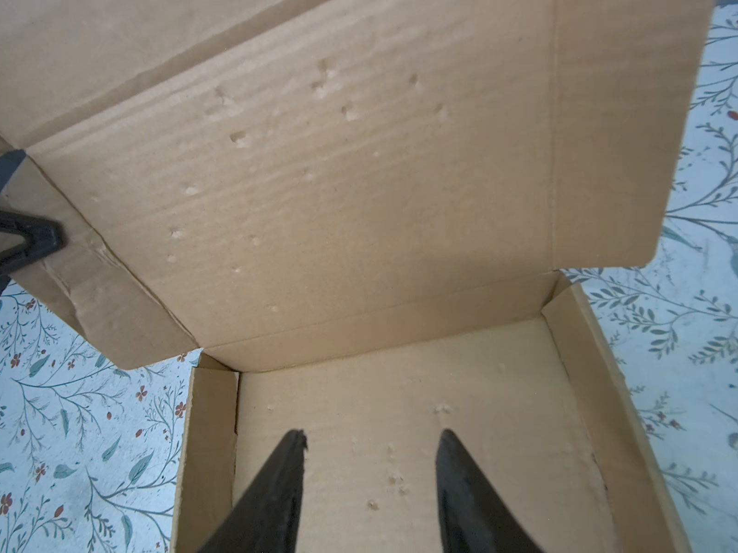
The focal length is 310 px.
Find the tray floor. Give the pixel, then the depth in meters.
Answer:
(398,398), 0.247 meters

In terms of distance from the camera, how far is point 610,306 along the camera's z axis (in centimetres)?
22.3

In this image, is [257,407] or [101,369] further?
[101,369]

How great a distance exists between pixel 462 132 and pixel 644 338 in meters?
0.192

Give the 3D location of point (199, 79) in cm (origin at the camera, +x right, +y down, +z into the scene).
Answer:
(-7.0, -7.6, 12.7)

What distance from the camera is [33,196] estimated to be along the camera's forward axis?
165 millimetres

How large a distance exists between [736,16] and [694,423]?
33.4 cm

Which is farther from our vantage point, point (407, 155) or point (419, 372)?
point (419, 372)

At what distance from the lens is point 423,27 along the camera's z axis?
11.0 cm

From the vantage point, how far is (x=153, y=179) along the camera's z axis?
158 mm

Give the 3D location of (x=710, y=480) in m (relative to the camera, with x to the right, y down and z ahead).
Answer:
(0.194, 0.108, 0.179)

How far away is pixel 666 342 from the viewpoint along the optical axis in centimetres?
20.6

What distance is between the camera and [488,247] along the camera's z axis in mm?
179

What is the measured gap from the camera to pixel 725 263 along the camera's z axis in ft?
0.692

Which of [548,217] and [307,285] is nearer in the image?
[548,217]

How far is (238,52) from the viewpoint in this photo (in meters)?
0.120

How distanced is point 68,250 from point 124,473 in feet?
0.747

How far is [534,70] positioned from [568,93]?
1.6cm
